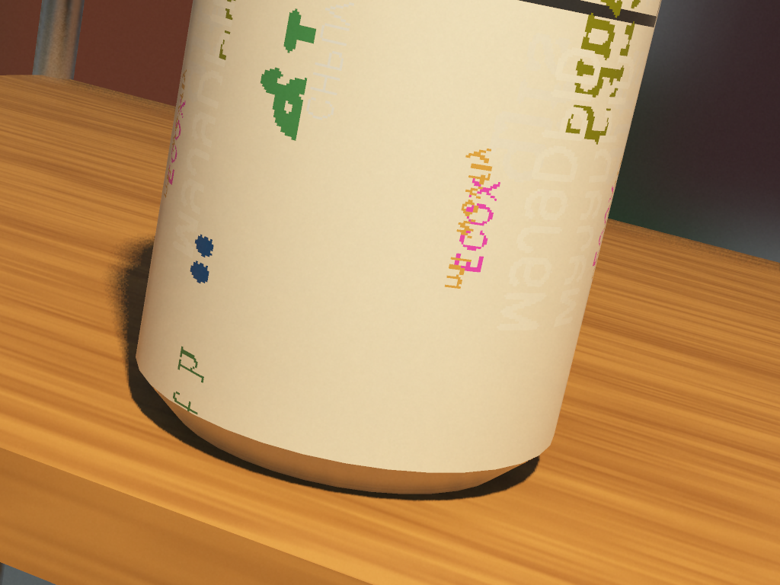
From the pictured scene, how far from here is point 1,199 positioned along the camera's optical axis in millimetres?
300

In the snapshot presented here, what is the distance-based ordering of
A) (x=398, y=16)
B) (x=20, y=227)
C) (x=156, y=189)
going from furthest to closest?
(x=156, y=189)
(x=20, y=227)
(x=398, y=16)

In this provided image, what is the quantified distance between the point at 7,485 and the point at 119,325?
62mm

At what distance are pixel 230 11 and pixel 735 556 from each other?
0.101 m

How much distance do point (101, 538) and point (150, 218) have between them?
0.157 metres

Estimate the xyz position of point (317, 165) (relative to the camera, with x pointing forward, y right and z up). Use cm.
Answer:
(16.2, -0.9, 1.6)

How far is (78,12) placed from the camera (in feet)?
1.688

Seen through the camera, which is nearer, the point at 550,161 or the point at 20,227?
the point at 550,161

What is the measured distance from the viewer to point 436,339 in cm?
16.7

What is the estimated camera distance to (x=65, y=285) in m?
0.244

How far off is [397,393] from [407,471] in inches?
0.44

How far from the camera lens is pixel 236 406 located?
0.564ft

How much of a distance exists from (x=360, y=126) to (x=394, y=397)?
35mm

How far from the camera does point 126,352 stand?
214 millimetres

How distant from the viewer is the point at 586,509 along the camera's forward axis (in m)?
0.188

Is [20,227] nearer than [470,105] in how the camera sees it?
No

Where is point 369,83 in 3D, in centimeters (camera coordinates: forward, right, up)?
(15.9, -0.2, 2.5)

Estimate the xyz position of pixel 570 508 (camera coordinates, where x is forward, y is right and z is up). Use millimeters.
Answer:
(187, 26, -31)

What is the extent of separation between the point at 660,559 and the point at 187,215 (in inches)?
3.11

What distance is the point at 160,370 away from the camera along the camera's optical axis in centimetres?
18.2

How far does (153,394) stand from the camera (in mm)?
198

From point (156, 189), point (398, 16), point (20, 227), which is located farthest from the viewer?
point (156, 189)
